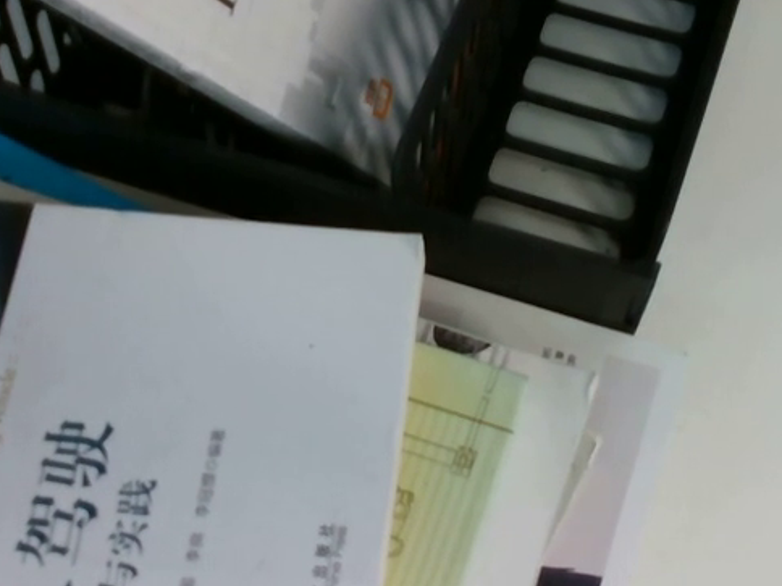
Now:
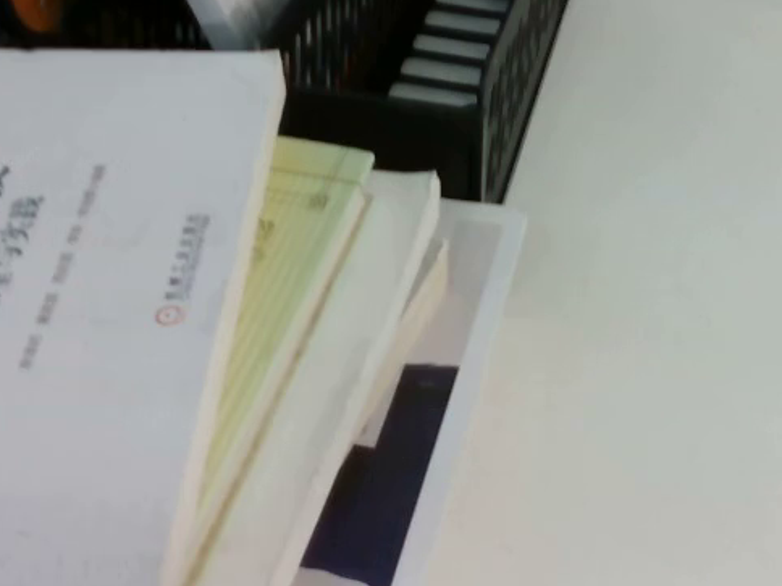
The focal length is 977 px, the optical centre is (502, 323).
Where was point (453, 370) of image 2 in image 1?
[595, 580]
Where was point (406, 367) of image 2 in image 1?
[542, 571]
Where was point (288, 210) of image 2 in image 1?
[429, 472]
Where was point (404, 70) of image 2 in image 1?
[543, 37]
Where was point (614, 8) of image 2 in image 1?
out of view
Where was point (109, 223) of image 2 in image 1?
[231, 532]
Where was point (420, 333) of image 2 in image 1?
[561, 523]
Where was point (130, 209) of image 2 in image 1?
[254, 508]
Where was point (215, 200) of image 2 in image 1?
[351, 496]
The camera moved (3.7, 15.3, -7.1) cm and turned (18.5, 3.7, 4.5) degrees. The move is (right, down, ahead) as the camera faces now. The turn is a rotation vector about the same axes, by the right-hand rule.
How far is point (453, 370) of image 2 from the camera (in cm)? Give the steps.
Same point in image 1: (595, 580)
Lens distortion: small
Without the rotation = (595, 580) rotated by (-18.5, -3.7, -4.5) degrees = (577, 953)
Parallax in y = 953 - 370 = 583 px
Pixels from centre = 953 - 323 = 630 px
Depth = (focal length * move down - pixels from centre * move ahead) / parallax = (977 * 15.3 - 630 * (-7.1)) / 583 = (14948.1 - (-4473)) / 583 = 19421.1 / 583 = 33.3 cm
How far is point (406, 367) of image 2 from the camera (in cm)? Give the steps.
Same point in image 1: (542, 571)
Lens distortion: small
Without the rotation = (542, 571) rotated by (-18.5, -3.7, -4.5) degrees = (516, 948)
Parallax in y = 948 - 367 = 581 px
Pixels from centre = 948 - 323 = 625 px
Depth = (focal length * move down - pixels from centre * move ahead) / parallax = (977 * 15.3 - 625 * (-7.1)) / 581 = (14948.1 - (-4437.5)) / 581 = 19385.6 / 581 = 33.4 cm
